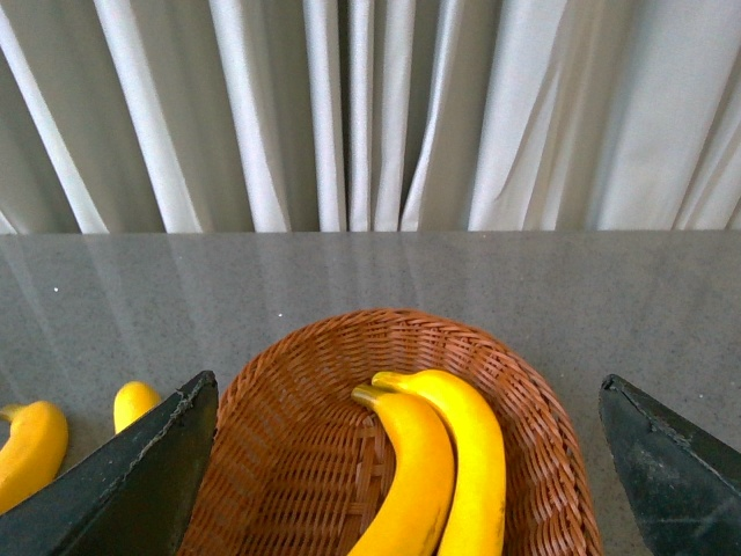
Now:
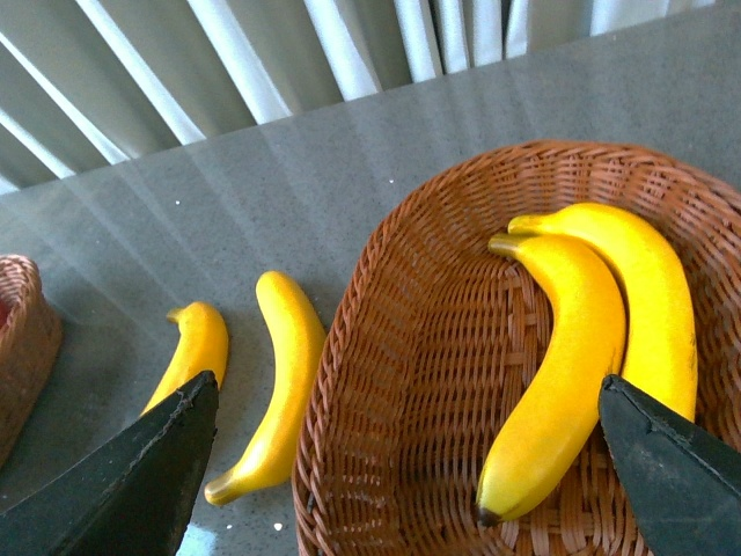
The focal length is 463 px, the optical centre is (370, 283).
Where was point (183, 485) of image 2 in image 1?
on the gripper
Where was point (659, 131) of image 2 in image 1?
[507, 319]
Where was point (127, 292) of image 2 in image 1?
out of view
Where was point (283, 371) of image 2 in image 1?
hidden
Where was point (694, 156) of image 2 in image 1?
[529, 345]
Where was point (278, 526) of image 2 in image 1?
out of view
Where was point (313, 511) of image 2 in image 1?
out of view
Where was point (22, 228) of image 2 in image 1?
out of view
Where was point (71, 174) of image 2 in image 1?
out of view
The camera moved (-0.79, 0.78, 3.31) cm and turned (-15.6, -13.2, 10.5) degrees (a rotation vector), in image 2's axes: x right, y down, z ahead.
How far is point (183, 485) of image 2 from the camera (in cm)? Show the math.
In image 1: it moves with the camera, so can't triangulate
Depth ≈ 8.3 cm
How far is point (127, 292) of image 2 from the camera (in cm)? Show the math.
In image 1: out of view, so can't triangulate
Depth ≈ 49.7 cm
